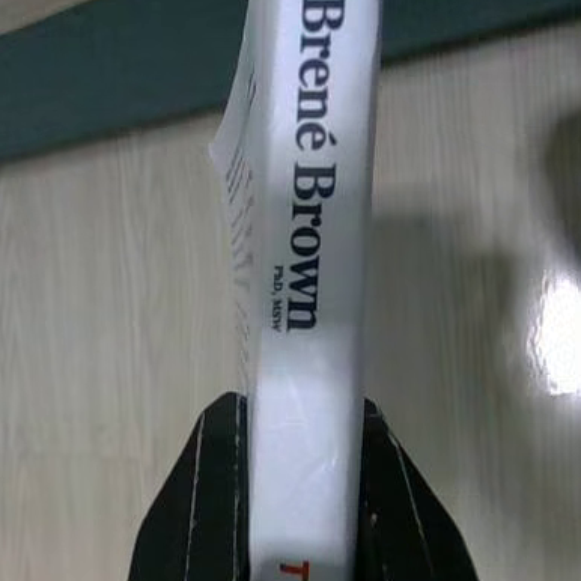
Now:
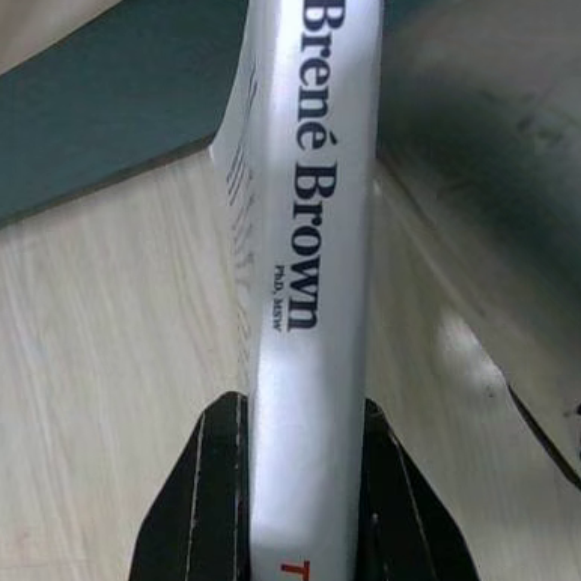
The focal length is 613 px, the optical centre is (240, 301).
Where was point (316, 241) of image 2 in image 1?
moved
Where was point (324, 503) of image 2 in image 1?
moved
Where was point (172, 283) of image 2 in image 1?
hidden
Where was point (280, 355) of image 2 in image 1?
moved
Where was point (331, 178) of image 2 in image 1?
moved
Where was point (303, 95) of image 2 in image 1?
moved
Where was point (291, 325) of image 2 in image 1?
moved
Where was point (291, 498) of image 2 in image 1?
moved
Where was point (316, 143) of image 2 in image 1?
moved
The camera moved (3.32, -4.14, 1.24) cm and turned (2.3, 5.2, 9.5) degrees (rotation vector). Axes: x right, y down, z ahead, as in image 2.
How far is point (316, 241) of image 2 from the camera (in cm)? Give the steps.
In image 1: it moved, so can't triangulate
Estimated depth ≈ 6.7 cm
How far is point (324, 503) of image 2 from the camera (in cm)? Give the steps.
In image 1: it moved, so can't triangulate
Estimated depth ≈ 6.7 cm
